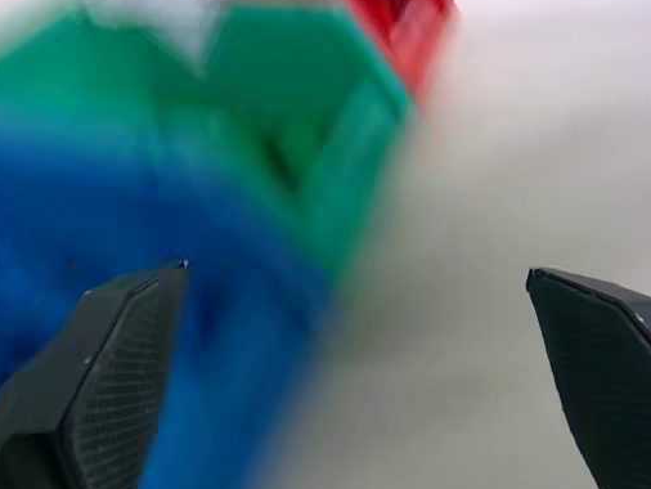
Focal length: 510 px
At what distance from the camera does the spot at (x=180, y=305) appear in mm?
The spot at (x=180, y=305) sits about 96 mm away.
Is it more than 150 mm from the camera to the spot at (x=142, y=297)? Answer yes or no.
No
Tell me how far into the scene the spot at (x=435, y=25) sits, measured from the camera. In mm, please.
327 mm or so.
